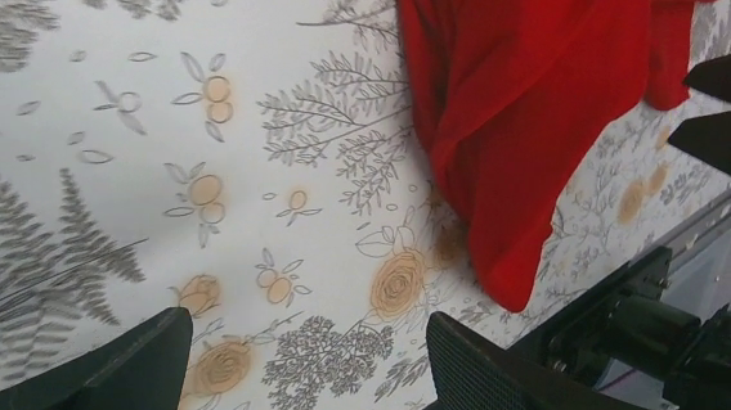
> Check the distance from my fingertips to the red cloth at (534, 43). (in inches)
5.2 inches
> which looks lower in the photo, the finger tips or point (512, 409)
point (512, 409)
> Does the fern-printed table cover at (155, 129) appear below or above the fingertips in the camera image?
above
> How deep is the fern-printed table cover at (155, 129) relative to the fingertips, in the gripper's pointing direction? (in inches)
2.4 inches
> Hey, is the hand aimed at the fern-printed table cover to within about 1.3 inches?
no
